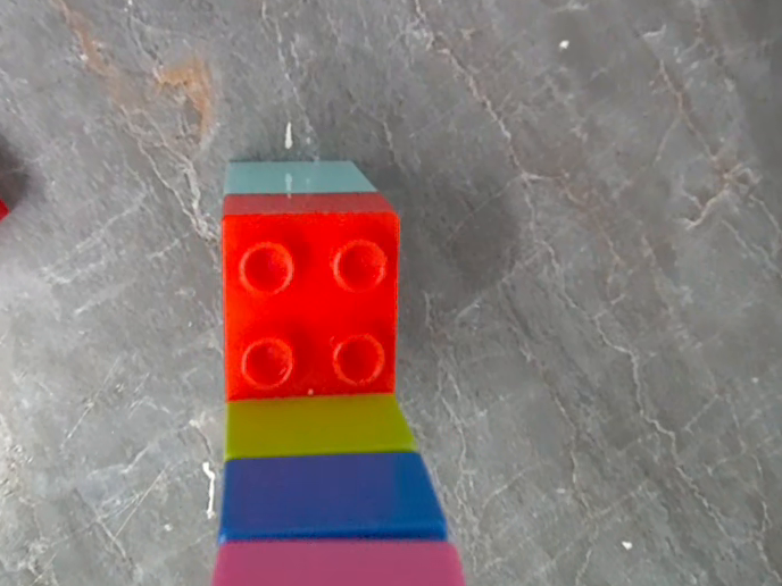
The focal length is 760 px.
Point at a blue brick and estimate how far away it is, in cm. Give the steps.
Location: (284, 495)
Endpoints: (224, 497), (435, 496)
Size in the image = √((435 − 224)² + (497 − 496)²) = 211 px
Actual size ≈ 3.0 cm
Depth = focal length × actual size / size in the image = 760 × 3.0 / 211 = 10.8 cm
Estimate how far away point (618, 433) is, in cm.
21.6
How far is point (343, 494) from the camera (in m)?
0.110
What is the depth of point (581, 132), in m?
0.195
